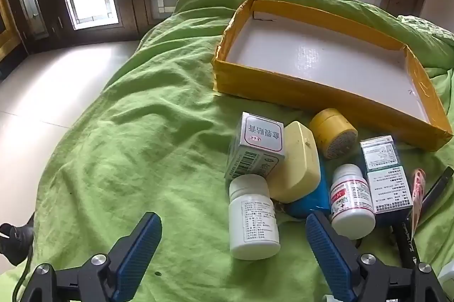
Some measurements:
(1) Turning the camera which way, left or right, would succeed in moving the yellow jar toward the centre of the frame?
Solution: right
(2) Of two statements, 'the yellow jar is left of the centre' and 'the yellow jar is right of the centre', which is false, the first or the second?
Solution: the first
